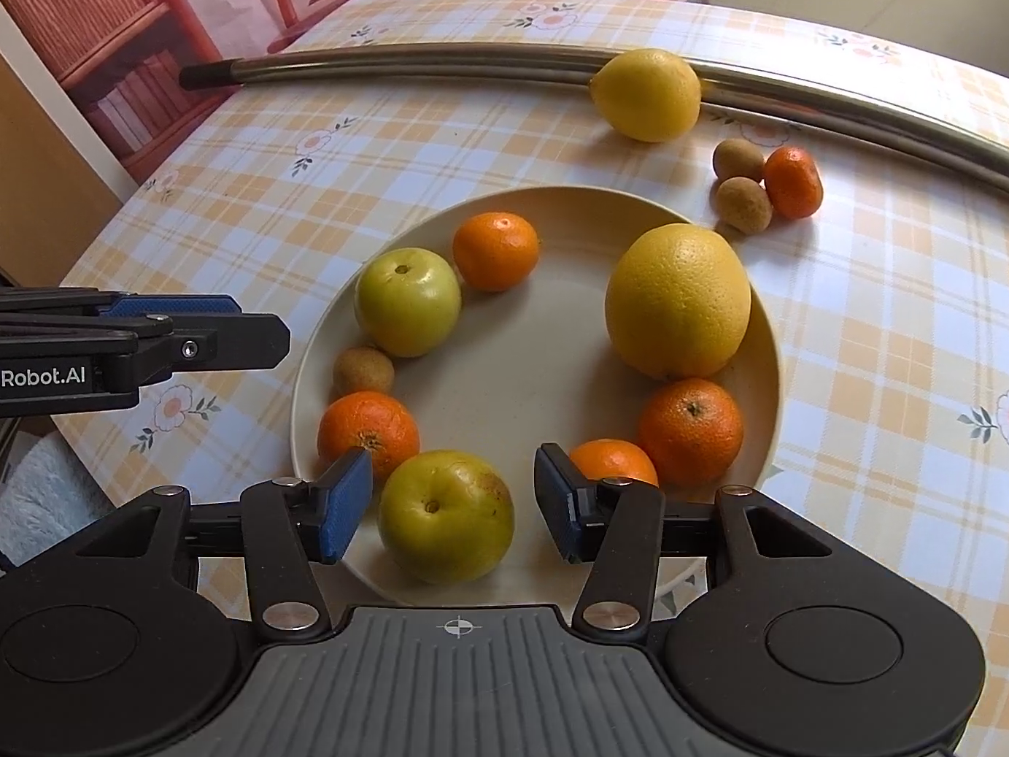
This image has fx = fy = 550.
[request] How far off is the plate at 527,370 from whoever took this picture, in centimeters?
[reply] The plate at 527,370 sits about 23.0cm away.
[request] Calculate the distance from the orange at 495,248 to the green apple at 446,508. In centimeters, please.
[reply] Best guess: 12.7cm.
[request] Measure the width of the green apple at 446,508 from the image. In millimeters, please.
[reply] It's about 38mm across.
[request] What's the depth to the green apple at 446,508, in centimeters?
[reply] Estimated at 14.3cm.
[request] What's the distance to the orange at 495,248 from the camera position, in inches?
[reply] Depth: 9.3in.
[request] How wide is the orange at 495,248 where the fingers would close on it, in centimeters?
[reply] I'd say 3.8cm.
